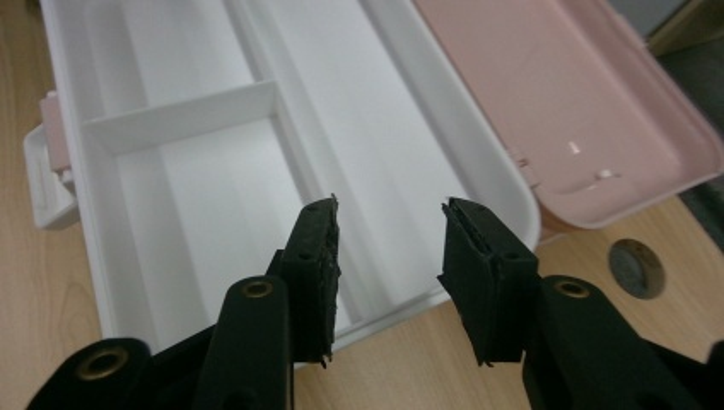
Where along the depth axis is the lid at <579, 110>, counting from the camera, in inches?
Approximately 9.1 inches.
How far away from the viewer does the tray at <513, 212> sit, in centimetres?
Around 15.3 centimetres.
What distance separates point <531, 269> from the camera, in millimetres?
Maybe 72 millimetres.
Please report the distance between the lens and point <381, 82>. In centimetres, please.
I'd say 19.2 centimetres.
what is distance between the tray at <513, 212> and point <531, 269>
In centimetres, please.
I get 8.6 centimetres.
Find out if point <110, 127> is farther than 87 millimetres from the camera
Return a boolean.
True
